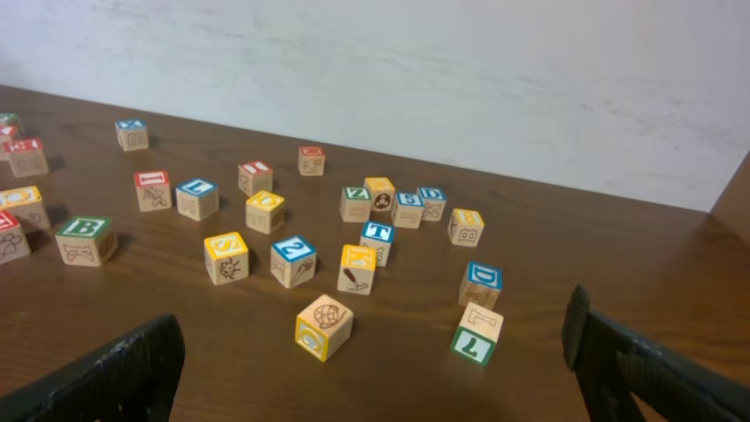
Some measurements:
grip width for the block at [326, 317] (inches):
1.5
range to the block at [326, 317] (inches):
10.8
